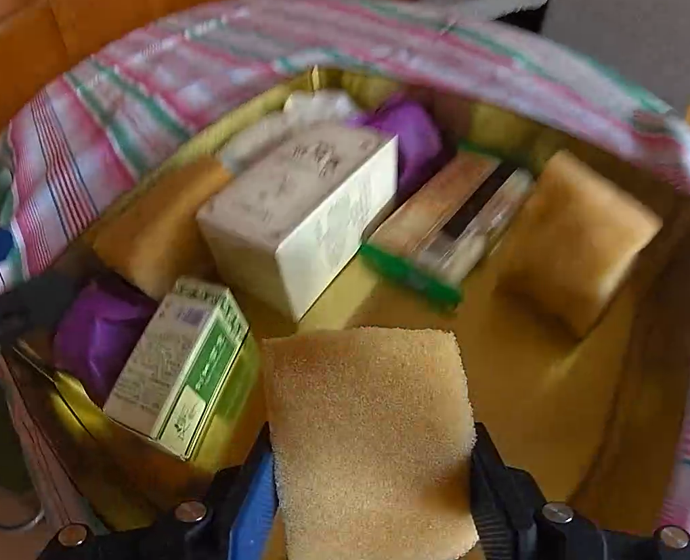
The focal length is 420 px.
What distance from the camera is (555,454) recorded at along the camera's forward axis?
0.492 feet

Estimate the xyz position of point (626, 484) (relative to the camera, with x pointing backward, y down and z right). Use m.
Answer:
(-0.121, 0.079, 0.110)

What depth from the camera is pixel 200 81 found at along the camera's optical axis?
0.39 meters

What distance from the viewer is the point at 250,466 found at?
0.293 feet

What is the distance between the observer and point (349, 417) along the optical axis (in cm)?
9.8

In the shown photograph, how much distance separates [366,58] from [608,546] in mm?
426

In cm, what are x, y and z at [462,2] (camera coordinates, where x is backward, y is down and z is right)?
(-55.6, -46.5, 18.1)

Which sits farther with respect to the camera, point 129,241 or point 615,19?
point 615,19

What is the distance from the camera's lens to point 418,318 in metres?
0.20

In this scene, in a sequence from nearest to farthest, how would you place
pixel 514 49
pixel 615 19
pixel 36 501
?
pixel 36 501, pixel 514 49, pixel 615 19

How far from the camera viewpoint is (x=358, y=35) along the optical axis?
0.42m

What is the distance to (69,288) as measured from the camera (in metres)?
0.12

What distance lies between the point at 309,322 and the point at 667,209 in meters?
0.21

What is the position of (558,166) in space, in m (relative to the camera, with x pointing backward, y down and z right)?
(-0.155, -0.050, 0.089)

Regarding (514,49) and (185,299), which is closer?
(185,299)

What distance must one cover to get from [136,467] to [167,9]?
847mm

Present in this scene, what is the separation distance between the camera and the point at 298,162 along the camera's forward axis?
19.5 cm

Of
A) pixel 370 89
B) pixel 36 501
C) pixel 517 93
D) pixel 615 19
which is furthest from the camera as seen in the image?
pixel 615 19

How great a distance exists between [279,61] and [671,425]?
17.35 inches

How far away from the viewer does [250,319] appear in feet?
0.66

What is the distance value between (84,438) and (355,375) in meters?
0.16

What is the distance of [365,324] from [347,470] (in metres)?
0.11

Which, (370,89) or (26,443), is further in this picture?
(370,89)
